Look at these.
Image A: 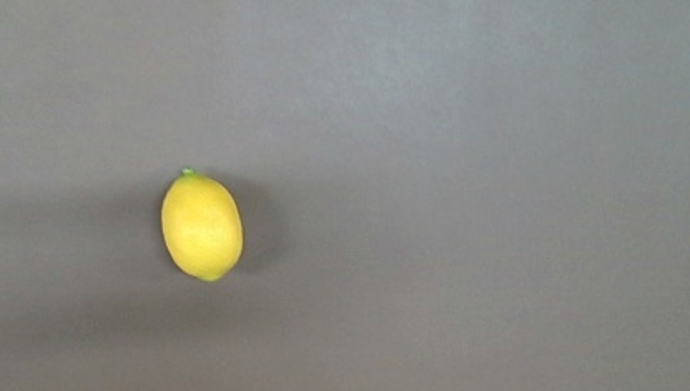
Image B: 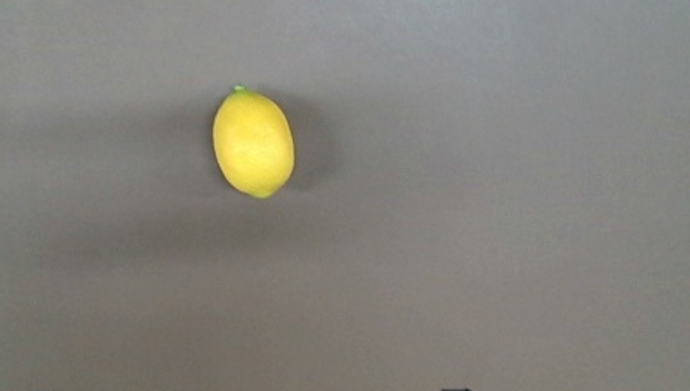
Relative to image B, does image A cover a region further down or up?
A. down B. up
B

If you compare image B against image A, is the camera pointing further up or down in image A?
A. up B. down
A

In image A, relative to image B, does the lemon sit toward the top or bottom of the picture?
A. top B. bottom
B

